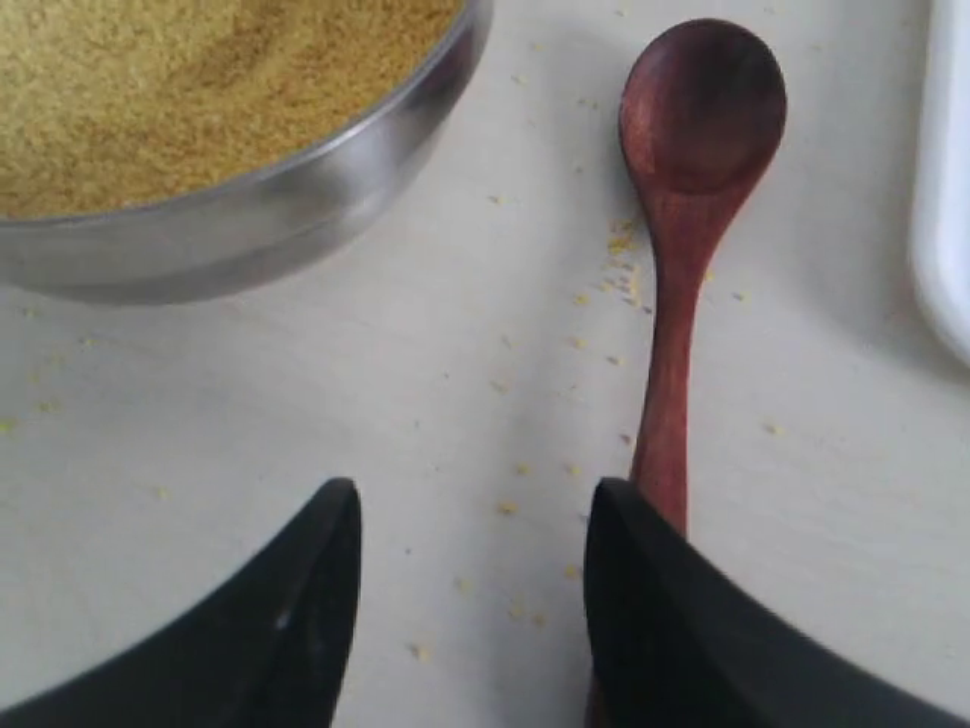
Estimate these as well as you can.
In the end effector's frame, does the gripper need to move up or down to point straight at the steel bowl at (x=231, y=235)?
In the gripper frame, the vertical direction toward the steel bowl at (x=231, y=235) is up.
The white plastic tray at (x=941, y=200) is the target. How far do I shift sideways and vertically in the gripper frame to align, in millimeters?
Go 113 mm to the right and 38 mm up.
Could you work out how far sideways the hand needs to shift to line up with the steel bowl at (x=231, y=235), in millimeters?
39 mm to the left or so.
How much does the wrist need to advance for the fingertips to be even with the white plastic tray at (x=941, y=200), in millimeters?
It's 80 mm.
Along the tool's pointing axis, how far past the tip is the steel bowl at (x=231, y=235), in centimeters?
The steel bowl at (x=231, y=235): 1.7 cm.
